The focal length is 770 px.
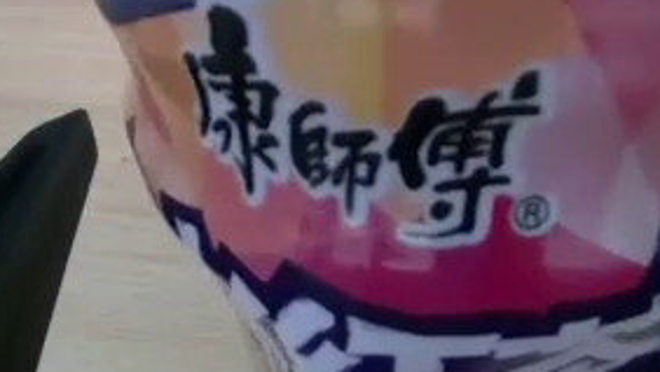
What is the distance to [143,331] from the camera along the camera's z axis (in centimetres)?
22.9

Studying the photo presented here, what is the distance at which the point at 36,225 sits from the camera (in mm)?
99

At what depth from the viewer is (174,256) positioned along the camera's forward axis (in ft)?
0.829

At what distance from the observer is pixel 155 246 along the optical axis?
0.257 m

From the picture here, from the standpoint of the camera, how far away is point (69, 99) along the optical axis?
33.6 centimetres

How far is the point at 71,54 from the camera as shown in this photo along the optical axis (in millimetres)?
368
